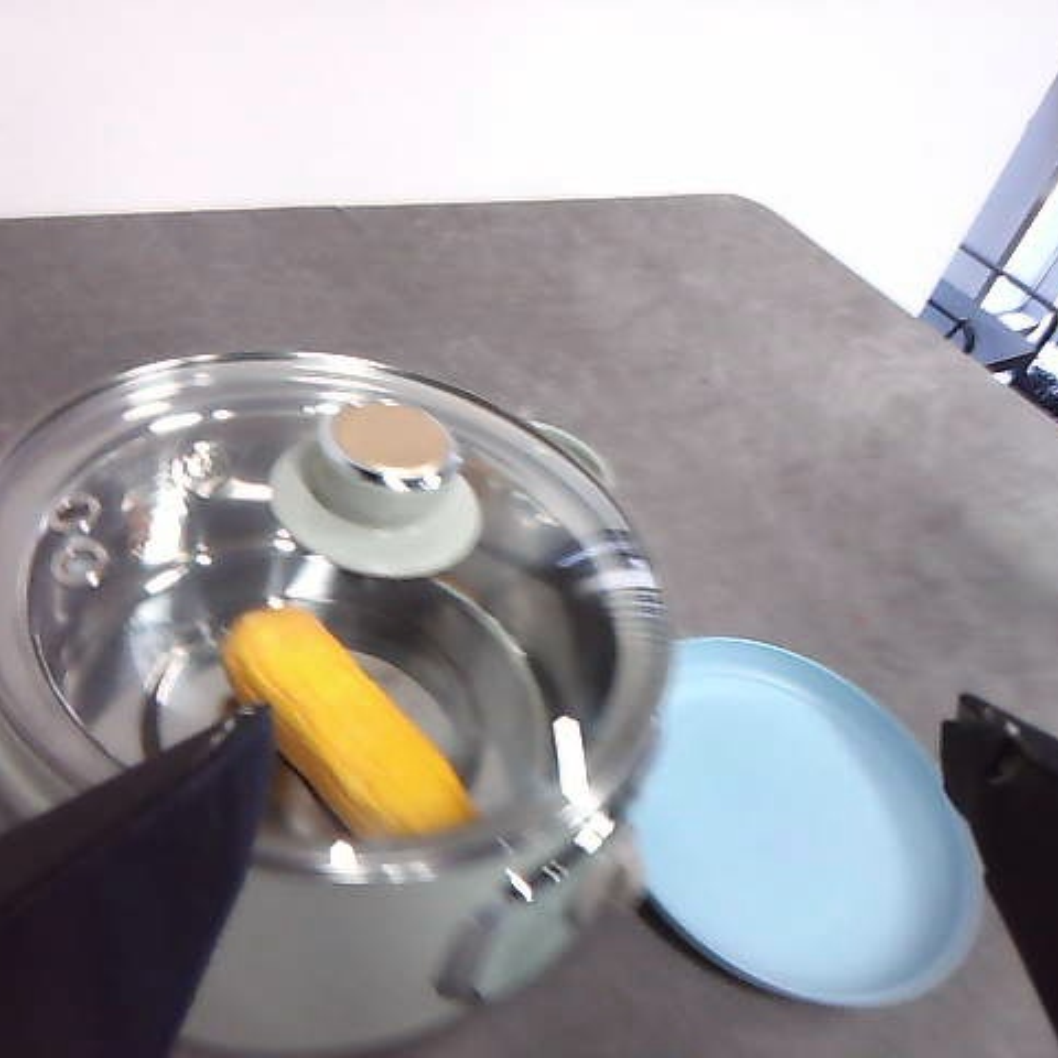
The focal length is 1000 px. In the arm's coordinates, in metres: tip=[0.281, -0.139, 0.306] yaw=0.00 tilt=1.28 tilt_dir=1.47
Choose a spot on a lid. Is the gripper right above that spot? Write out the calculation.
Lid: pixel (225, 554)
Where the gripper would land: below the image
Gap right in the image ≈ -0.107 m
Gap up in the image ≈ 0.234 m
Image right, in the arm's axes = (cos(yaw), sin(yaw)) = (cos(0.00), sin(0.00)) = (1.000, 0.000)
Image up, in the arm's axes = (-sin(yaw), cos(yaw)) = (0.000, 1.000)
Move = gap right × image right + gap up × image up = -0.107 × (1.000, 0.000) + 0.234 × (0.000, 1.000) = (-0.107, 0.234) m
New position = tip + move = (0.281, -0.139) + (-0.107, 0.234) = (0.174, 0.095) m
Length of the move = √((-0.107)² + 0.234²) = 0.257 m
Lined up (within 0.02 m)? 0.257 ≥ 0.02, so no
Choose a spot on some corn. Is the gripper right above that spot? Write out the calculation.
Corn: pixel (344, 719)
Where the gripper would land: below the image
Gap right in the image ≈ -0.042 m
Gap up in the image ≈ 0.131 m
Image right, in the arm's axes = (cos(yaw), sin(yaw)) = (cos(0.00), sin(0.00)) = (1.000, 0.000)
Image up, in the arm's axes = (-sin(yaw), cos(yaw)) = (0.000, 1.000)
Move = gap right × image right + gap up × image up = -0.042 × (1.000, 0.000) + 0.131 × (0.000, 1.000) = (-0.042, 0.131) m
New position = tip + move = (0.281, -0.139) + (-0.042, 0.131) = (0.239, -0.008) m
Length of the move = √((-0.042)² + 0.131²) = 0.138 m
Lined up (within 0.02 m)? 0.138 ≥ 0.02, so no
